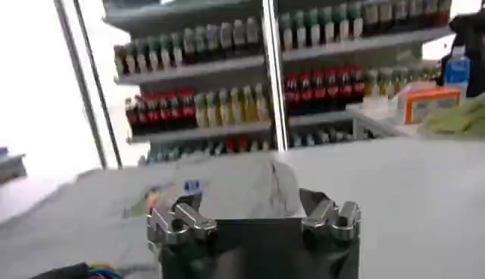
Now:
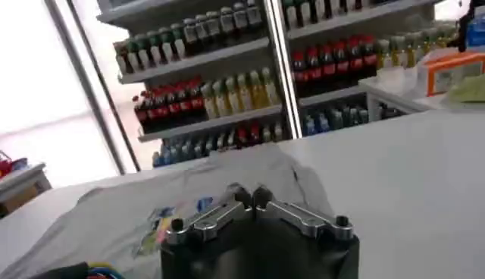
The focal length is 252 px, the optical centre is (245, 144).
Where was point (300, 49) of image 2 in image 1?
[294, 71]
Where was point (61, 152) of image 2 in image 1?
[45, 147]
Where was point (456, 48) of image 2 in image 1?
[434, 83]
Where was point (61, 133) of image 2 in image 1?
[49, 128]
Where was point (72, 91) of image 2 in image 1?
[66, 87]
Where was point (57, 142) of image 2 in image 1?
[44, 137]
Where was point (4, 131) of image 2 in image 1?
out of view
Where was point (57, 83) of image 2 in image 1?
[53, 78]
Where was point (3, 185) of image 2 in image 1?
out of view
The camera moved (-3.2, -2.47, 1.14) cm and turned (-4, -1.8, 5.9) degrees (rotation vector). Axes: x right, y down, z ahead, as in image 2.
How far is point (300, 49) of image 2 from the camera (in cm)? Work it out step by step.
Same point in image 1: (294, 71)
Lens distortion: small
Without the rotation = (294, 71) rotated by (4, 1.8, -5.9) degrees = (295, 46)
Shift in x = 295 - 300 = -5 px, too small to triangulate
Depth: about 150.8 cm
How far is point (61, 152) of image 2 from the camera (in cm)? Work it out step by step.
Same point in image 1: (45, 147)
Lens distortion: small
Without the rotation = (45, 147) rotated by (4, 1.8, -5.9) degrees = (58, 149)
Shift in x = 58 - 61 = -3 px, too small to triangulate
Depth: about 237.2 cm
